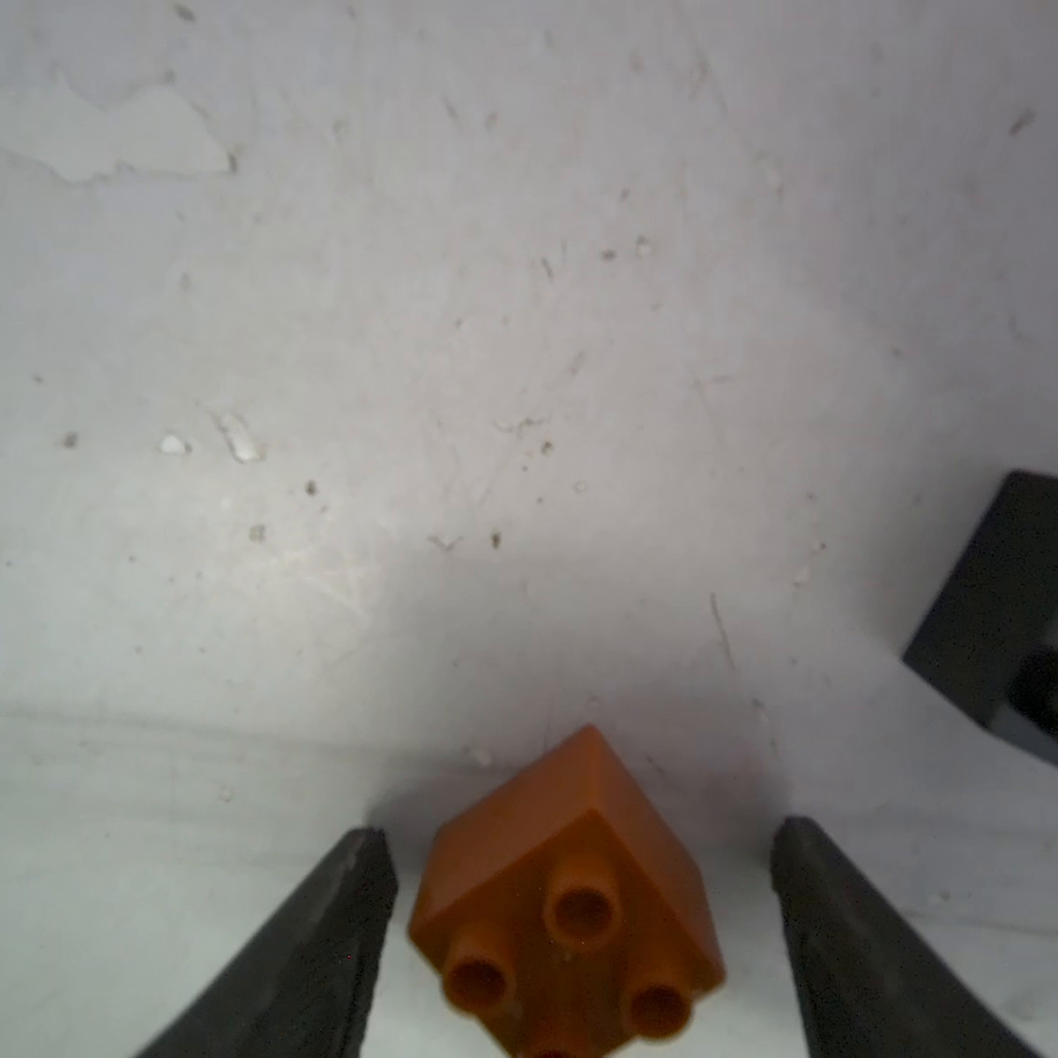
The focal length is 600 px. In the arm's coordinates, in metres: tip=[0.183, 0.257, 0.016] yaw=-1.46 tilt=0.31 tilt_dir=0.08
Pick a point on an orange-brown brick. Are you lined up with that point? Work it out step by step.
Orange-brown brick: pixel (561, 920)
Spot straight below the gripper: (579, 856)
Error right in the picture ≈ -0.002 m
Error up in the picture ≈ 0.007 m (as if seen from straight overhead; perspective puts the point's pixel below the landing spot)
Picture right, in the arm's axes = (cos(yaw), sin(yaw)) = (cos(-1.46), sin(-1.46)) = (0.111, -0.994)
Picture up, in the arm's axes = (-sin(yaw), cos(yaw)) = (0.994, 0.111)
Move = error right × picture right + error up × picture up = -0.002 × (0.111, -0.994) + 0.007 × (0.994, 0.111) = (0.007, 0.003) m
Goal = tip + move = (0.183, 0.257) + (0.007, 0.003) = (0.190, 0.260) m
Distance to move = √(0.007² + 0.003²) = 0.008 m
Lined up (within 0.02 m)? 0.008 < 0.02, so yes
